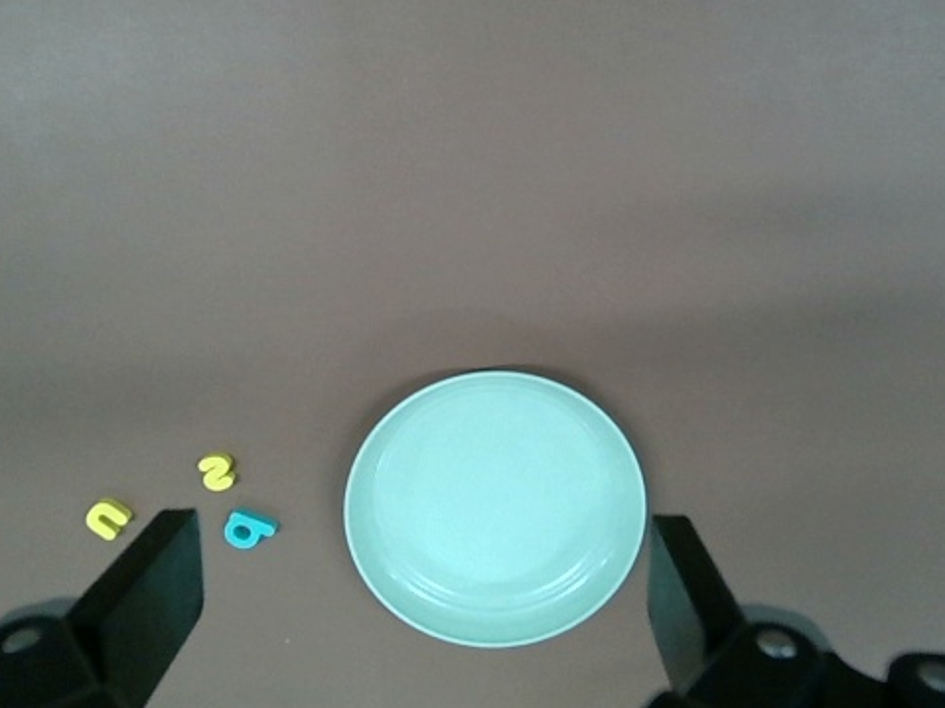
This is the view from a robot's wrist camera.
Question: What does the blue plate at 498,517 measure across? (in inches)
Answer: 7.7

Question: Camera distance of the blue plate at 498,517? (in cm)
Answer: 52.1

